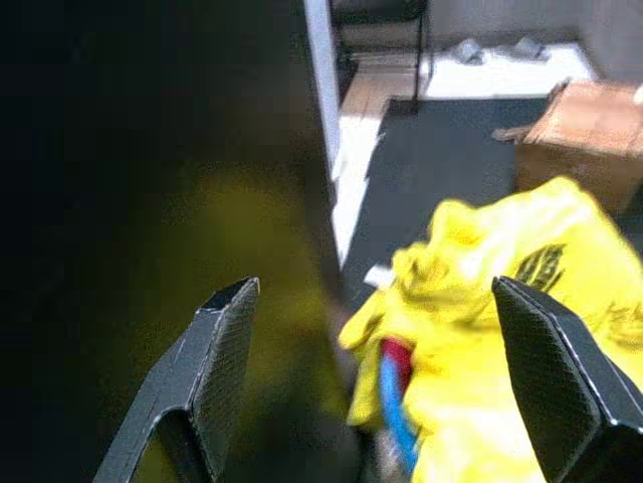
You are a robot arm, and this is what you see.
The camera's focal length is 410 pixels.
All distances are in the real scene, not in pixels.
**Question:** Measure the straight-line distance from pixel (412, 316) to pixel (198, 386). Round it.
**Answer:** 0.34 meters

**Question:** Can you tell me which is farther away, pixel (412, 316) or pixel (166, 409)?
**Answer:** pixel (412, 316)

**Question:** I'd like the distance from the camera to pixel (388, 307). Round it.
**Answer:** 0.40 meters

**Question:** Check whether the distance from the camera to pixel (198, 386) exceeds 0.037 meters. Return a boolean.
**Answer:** true

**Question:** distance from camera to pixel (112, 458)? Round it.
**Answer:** 0.06 meters

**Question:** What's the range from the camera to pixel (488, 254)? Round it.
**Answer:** 0.38 meters

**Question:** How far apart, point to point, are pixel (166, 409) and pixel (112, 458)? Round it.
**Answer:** 0.01 meters

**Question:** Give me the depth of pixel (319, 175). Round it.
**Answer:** 0.38 meters

